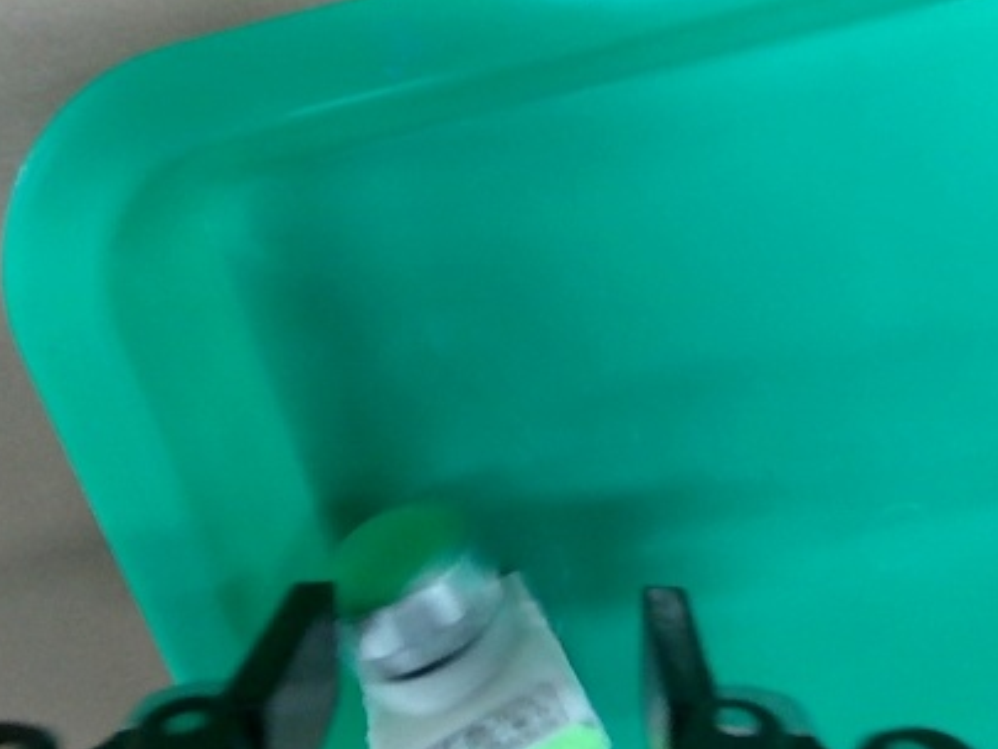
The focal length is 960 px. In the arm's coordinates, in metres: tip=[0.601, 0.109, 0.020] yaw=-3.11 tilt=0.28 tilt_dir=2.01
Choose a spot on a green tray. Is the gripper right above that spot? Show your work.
Green tray: at (826, 257)
Going straight down, the gripper lands at: (487, 632)
Error right in the image ≈ 0.068 m
Error up in the image ≈ 0.056 m
Image right, in the arm's axes = (cos(yaw), sin(yaw)) = (cos(-3.11), sin(-3.11)) = (-1.000, -0.032)
Image up, in the arm's axes = (-sin(yaw), cos(yaw)) = (0.032, -1.000)
Move = error right × image right + error up × image up = 0.068 × (-1.000, -0.032) + 0.056 × (0.032, -1.000) = (-0.066, -0.058) m
Goal = tip + move = (0.601, 0.109) + (-0.066, -0.058) = (0.535, 0.051) m
Distance to move = √((-0.066)² + (-0.058)²) = 0.088 m
Lined up (within 0.02 m)? 0.088 ≥ 0.02, so no
